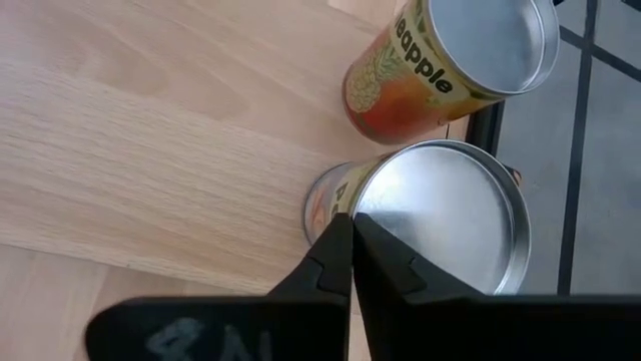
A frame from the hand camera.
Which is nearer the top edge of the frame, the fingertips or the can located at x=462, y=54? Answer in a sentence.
The can located at x=462, y=54 is closer to the top edge than the fingertips.

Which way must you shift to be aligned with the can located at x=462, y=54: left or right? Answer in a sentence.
From the hand's current position, the can located at x=462, y=54 is to the right.

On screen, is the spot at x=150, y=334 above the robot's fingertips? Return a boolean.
False.

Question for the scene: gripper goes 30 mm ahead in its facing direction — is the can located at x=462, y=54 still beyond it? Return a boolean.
true

